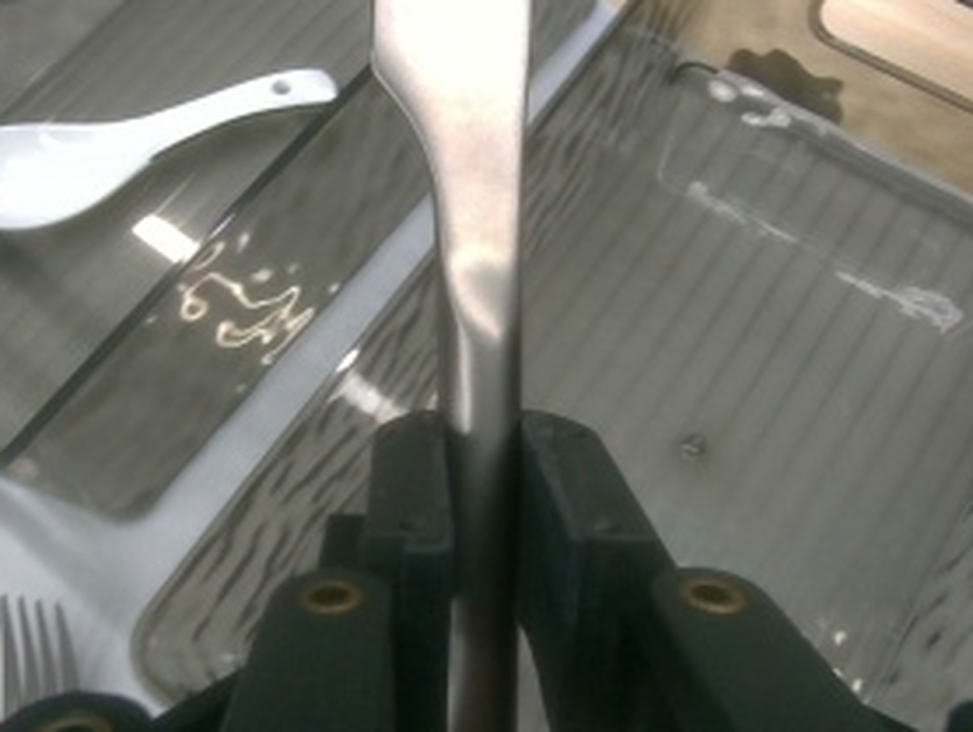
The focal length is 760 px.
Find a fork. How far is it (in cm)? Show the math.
Pixel: (40, 667)
Endpoints: (6, 656), (72, 653)
Size in pixels = sqrt((72 - 6)^2 + (656 - 653)^2) = 66 px
Real size ≈ 2.0 cm
Depth = focal length * real size / size in pixels = 760 * 2.0 / 66 = 23.0 cm
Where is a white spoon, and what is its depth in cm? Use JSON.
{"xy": [19, 176], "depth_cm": 24.8}
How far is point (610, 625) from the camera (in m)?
0.07
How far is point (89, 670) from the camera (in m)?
0.22
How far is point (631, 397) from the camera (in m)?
0.24
